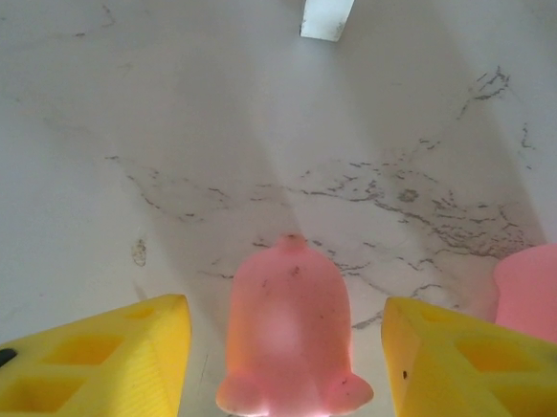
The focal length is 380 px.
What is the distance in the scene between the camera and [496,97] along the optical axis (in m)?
0.114

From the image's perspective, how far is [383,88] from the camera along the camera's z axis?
112mm

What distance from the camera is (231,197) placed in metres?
0.107

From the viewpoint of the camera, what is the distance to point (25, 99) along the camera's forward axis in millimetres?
106

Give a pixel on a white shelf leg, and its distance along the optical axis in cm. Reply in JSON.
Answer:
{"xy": [330, 5], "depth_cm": 9.1}

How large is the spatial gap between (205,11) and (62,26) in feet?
0.137

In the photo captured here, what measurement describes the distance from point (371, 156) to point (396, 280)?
0.037m

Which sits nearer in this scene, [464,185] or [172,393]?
[172,393]

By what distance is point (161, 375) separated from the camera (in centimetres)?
7.7

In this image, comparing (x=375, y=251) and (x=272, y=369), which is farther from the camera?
(x=375, y=251)

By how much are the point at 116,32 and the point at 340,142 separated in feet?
0.242

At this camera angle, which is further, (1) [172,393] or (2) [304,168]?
(2) [304,168]

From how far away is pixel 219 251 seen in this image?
10.6cm

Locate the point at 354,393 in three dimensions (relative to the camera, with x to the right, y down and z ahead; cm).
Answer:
(1.6, 3.9, 7.9)

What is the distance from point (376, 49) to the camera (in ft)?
0.370

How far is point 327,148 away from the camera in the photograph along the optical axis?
0.110 m

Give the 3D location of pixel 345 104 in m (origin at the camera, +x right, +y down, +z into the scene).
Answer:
(0.020, -0.031, 0.111)

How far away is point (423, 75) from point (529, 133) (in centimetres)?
3.8
